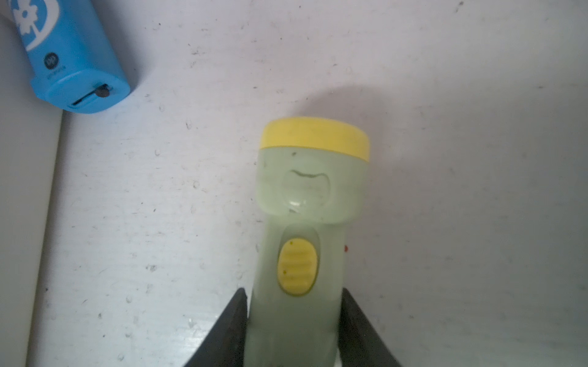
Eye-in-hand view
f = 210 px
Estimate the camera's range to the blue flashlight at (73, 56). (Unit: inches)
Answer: 4.1 inches
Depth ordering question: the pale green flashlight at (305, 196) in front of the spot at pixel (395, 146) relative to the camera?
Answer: Yes
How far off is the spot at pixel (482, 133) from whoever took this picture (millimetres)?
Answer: 104 millimetres
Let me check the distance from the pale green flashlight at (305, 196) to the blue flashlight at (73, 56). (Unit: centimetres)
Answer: 13.5 centimetres
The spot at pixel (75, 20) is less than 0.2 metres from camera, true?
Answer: Yes
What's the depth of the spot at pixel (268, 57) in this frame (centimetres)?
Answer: 12.0 centimetres
